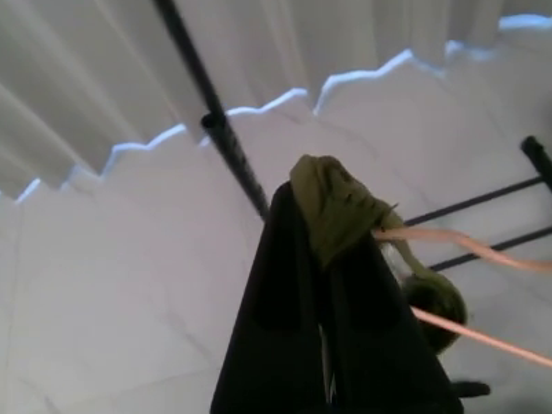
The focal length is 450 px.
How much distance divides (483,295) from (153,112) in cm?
112.6

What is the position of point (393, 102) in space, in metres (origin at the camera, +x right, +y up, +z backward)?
(0.382, 0.340, -1.450)

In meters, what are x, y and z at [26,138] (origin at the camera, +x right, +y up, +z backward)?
(-0.790, 0.219, -1.392)

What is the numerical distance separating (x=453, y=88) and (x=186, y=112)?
860 mm

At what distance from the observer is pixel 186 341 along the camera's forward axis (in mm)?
1237

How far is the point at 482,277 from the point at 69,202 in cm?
133.0

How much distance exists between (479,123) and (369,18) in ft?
1.497

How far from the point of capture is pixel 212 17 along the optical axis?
121.2cm

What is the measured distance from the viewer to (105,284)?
137.7cm

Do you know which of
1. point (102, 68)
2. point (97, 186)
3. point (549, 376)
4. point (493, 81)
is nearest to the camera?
point (549, 376)

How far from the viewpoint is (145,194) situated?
1.496 metres

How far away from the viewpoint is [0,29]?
3.577ft

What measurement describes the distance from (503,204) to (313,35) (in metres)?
0.723

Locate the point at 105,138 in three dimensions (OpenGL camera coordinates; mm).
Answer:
(-593, 240, -1537)

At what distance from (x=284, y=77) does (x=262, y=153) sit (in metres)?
0.261

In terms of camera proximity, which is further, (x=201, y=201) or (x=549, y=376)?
(x=201, y=201)

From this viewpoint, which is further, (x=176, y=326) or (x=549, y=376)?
(x=176, y=326)

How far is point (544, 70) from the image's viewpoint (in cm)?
137.8

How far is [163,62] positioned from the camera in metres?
1.276

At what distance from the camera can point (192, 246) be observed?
136.8 cm

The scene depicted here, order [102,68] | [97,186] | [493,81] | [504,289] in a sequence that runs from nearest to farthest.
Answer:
1. [504,289]
2. [102,68]
3. [493,81]
4. [97,186]

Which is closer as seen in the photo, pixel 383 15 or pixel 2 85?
pixel 2 85

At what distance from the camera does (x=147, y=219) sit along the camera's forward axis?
1451mm
